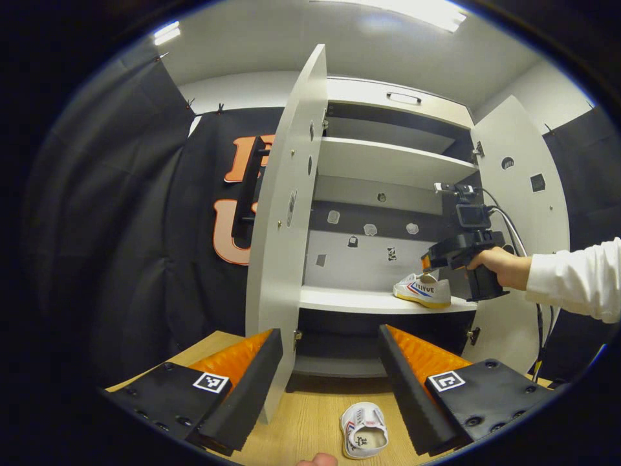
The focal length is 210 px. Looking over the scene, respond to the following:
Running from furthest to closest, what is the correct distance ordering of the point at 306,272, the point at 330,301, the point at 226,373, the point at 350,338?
the point at 306,272
the point at 350,338
the point at 330,301
the point at 226,373

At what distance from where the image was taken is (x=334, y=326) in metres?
0.700

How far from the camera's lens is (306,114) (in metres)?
0.272

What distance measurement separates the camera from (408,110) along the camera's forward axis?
501 millimetres

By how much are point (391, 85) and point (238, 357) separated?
877 mm

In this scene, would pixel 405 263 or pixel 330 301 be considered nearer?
pixel 330 301

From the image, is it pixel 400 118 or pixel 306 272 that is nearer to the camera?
pixel 400 118

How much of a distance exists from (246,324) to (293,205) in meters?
0.186

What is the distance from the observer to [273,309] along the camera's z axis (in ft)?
0.764

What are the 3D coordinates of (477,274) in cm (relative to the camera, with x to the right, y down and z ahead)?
(29.6, 8.3, 27.4)

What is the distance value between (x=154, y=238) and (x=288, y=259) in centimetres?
79.9

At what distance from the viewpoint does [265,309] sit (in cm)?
20.3

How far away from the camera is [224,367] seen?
0.085 metres

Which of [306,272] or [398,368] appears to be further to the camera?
[306,272]

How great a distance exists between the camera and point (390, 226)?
2.515 ft

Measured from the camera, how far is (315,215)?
0.808m

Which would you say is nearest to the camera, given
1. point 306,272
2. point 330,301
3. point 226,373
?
point 226,373

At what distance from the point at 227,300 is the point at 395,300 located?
0.714 m

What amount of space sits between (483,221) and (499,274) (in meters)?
0.146

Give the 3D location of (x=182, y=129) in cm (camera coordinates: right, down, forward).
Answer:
(-71.5, -64.0, 83.7)

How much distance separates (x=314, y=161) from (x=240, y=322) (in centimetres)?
83.7

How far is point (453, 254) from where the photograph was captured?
1.072 feet

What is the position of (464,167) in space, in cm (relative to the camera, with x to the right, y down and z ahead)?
(49.1, -24.4, 50.0)
